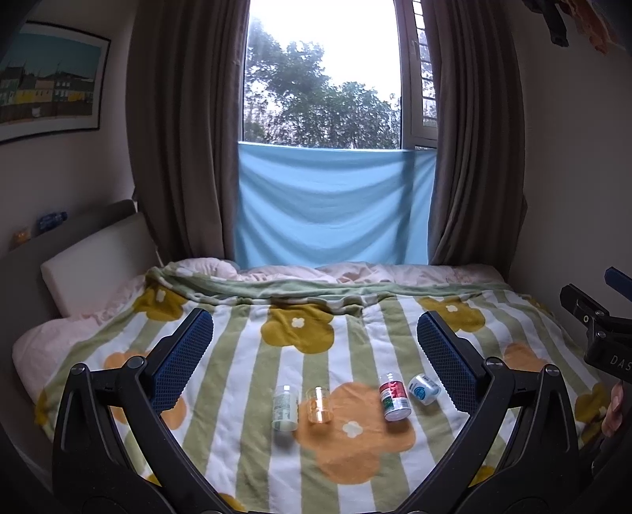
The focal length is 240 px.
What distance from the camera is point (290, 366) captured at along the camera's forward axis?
0.63 metres

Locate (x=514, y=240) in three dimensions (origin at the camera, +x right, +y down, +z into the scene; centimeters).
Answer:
(108.6, -3.4, 101.1)

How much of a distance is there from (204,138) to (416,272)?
1.17 meters

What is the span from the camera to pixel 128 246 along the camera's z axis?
0.88m

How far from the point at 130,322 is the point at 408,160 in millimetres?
1428

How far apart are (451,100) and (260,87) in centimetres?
97.7

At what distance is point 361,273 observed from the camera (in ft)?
3.56

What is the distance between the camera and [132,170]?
0.95 m

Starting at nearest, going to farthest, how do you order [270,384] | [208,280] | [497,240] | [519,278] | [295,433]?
[295,433], [270,384], [208,280], [519,278], [497,240]

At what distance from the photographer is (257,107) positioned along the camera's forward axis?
1114mm

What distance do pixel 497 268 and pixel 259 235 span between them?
138.9 cm

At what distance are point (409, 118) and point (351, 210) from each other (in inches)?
23.60

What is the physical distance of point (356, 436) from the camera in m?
0.42

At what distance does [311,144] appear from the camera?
1.18 metres

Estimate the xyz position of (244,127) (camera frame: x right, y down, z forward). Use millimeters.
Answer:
(-387, -636, 1146)

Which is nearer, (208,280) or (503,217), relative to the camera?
(208,280)

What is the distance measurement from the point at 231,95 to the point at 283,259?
0.88 m

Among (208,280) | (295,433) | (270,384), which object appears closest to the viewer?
(295,433)

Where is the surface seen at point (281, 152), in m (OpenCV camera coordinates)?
(-0.179, -0.463, 1.130)

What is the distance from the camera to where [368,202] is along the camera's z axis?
4.042 feet

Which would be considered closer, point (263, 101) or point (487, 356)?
point (487, 356)

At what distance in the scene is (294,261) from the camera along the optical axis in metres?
1.30

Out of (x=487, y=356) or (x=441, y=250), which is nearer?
(x=487, y=356)
